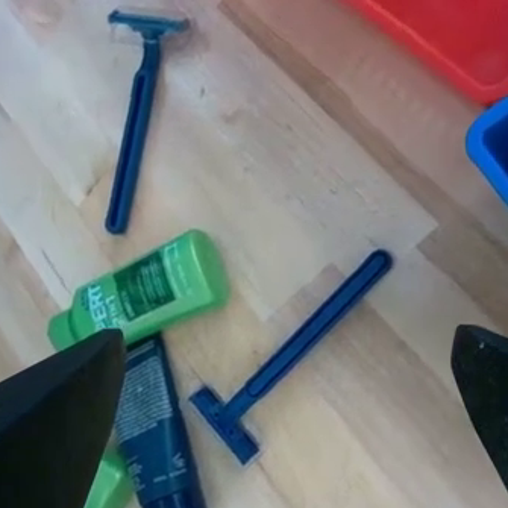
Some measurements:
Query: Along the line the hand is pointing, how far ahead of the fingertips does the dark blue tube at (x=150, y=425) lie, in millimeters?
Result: About 99 millimeters
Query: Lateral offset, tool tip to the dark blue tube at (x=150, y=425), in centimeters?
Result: Left by 5.9 centimeters
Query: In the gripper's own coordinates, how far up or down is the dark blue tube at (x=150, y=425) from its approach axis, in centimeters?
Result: Down by 9.6 centimeters
